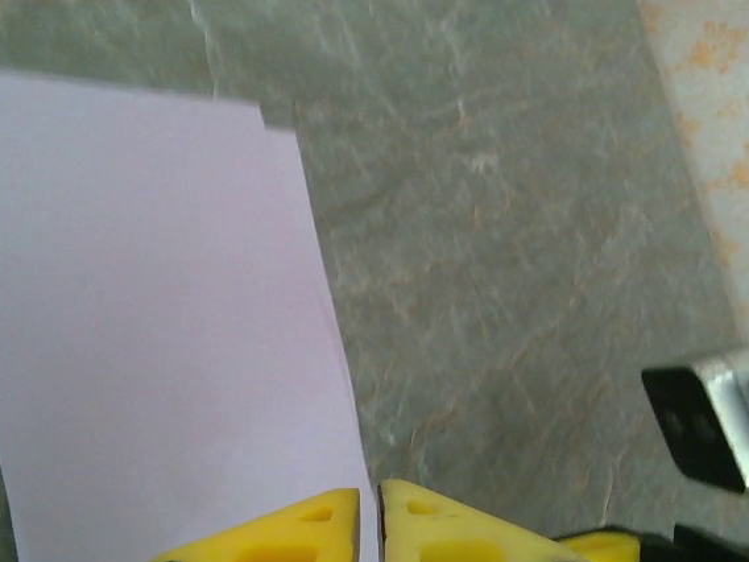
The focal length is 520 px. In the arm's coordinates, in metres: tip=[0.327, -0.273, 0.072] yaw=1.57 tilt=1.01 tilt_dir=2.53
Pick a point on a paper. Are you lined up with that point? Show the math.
Paper: at (160, 356)
Where the gripper would land, going straight down: (216, 502)
Offset right in the picture ≈ -0.019 m
Offset up in the picture ≈ 0.036 m
Picture right, in the arm's axes = (cos(yaw), sin(yaw)) = (cos(1.57), sin(1.57)) = (0.001, 1.000)
Picture up, in the arm's axes = (-sin(yaw), cos(yaw)) = (-1.000, 0.001)
Move = offset right * picture right + offset up * picture up = -0.019 * (0.001, 1.000) + 0.036 * (-1.000, 0.001) = (-0.036, -0.019) m
New position = tip + move = (0.327, -0.273) + (-0.036, -0.019) = (0.291, -0.292) m
Length of the move = sqrt((-0.036)^2 + (-0.019)^2) = 0.041 m
Lined up (within 0.02 m)? 0.041 >= 0.02, so no
